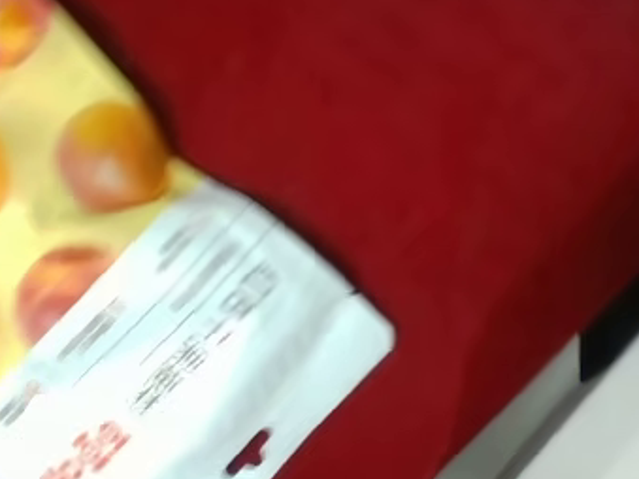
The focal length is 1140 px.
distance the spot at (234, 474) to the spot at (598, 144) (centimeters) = 18
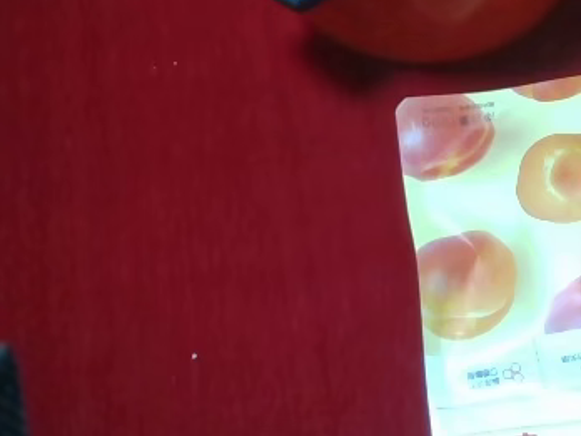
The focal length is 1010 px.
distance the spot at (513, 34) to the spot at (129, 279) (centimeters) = 20
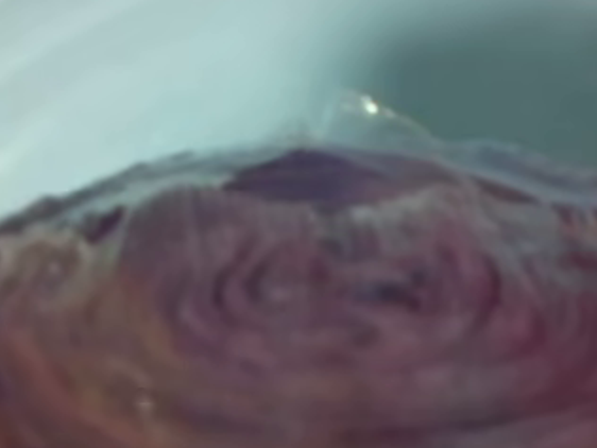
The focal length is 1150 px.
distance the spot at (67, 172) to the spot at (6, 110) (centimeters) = 1
